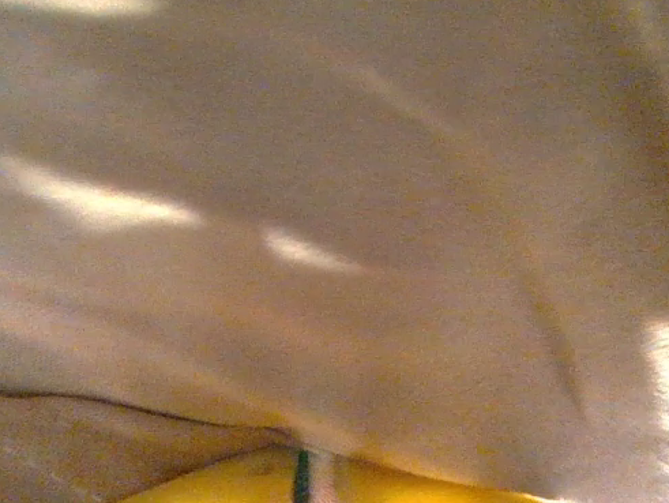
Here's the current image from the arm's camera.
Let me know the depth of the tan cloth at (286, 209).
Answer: About 6.1 cm from the camera.
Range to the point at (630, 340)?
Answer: Depth: 6.9 cm.
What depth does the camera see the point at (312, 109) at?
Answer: I'd estimate 5.4 cm.
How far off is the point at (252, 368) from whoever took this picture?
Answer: Roughly 7.3 cm.
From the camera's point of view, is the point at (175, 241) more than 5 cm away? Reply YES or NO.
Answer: YES
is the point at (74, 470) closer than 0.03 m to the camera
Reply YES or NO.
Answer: NO
